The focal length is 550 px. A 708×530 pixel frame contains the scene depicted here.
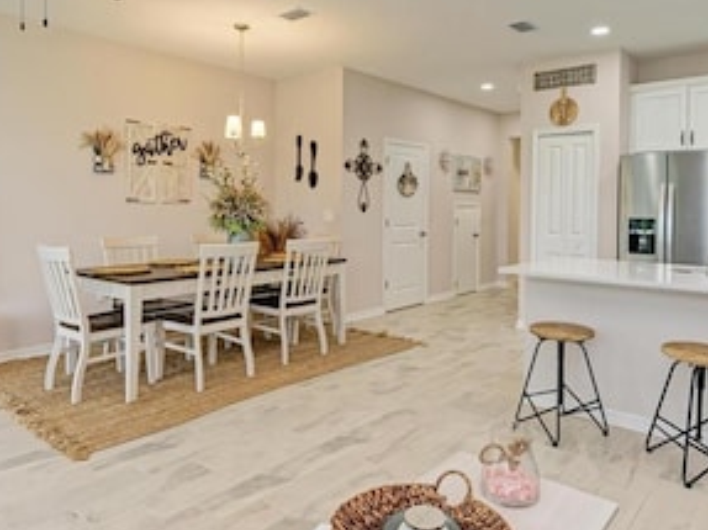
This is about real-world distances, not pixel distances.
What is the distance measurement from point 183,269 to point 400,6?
98.0 inches

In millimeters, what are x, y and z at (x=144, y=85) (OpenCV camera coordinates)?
(-1946, -1730, 5119)

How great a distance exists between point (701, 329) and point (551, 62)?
3265 millimetres

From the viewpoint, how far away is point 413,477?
106 inches

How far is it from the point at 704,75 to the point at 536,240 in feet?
7.05

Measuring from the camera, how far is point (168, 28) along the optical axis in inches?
175

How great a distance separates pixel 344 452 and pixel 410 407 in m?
0.71

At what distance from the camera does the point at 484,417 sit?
11.0 feet

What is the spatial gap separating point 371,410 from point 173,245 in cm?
301

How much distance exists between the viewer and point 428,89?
6571 millimetres

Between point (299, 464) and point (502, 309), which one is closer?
point (299, 464)

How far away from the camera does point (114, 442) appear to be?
3043 millimetres

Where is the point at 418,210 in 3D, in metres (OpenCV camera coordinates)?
(0.82, -0.73, 6.76)

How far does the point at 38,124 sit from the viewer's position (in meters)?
4.56

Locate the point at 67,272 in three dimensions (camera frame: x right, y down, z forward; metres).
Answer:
(-1.75, 0.01, 3.53)

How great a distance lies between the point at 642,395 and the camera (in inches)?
123

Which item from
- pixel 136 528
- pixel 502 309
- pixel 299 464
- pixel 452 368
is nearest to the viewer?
pixel 136 528

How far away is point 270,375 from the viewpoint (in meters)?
4.14

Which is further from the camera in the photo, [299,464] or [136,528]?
[299,464]

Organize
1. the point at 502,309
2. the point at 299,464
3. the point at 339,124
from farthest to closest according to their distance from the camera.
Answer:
the point at 502,309 → the point at 339,124 → the point at 299,464

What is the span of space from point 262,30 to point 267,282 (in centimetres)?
208

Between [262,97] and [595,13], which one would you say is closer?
[595,13]

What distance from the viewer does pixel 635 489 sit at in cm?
253
